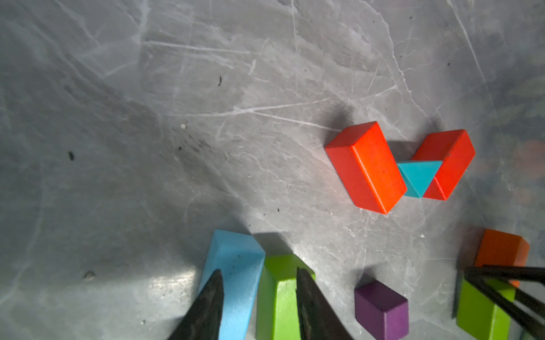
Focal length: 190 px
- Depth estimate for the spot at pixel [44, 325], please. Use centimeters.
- 9.9cm
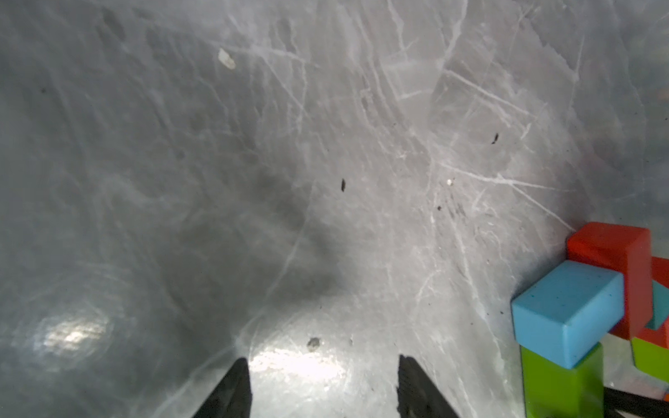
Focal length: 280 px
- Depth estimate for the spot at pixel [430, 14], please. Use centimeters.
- 12.2cm
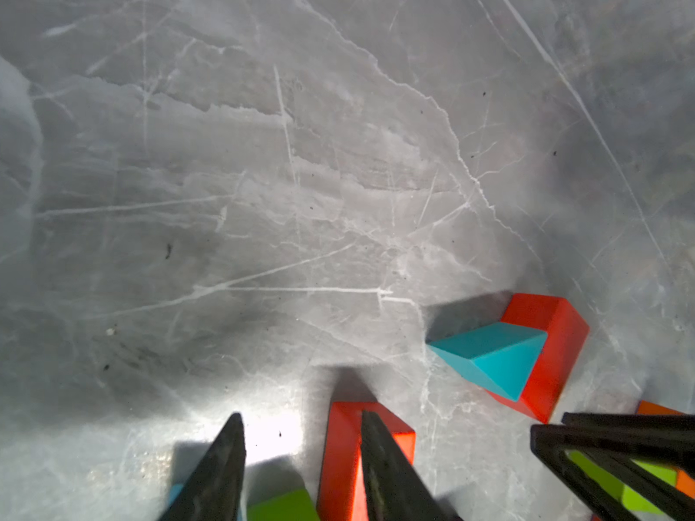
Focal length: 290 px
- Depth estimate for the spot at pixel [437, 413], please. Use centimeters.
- 17.5cm
